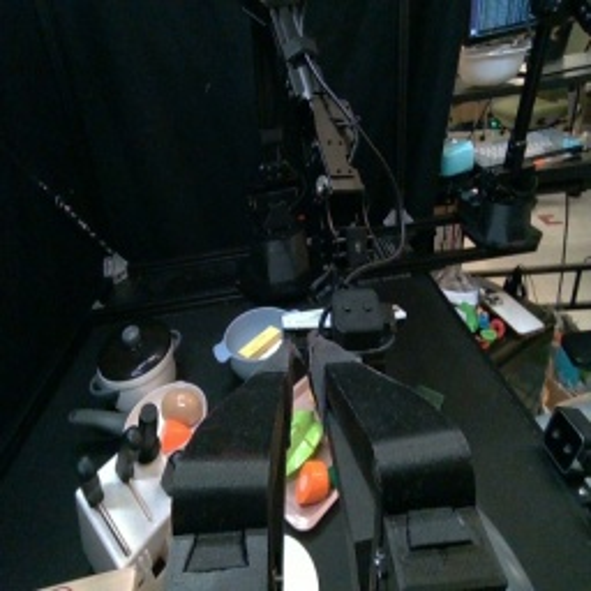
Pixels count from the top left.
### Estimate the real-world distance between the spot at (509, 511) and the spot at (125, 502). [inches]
16.7 in

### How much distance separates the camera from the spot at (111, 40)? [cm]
84.6 cm

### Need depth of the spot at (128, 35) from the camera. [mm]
845 mm

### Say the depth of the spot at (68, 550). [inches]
17.6 in

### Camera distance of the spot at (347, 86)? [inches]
36.5 in

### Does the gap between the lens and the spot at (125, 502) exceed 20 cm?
Yes

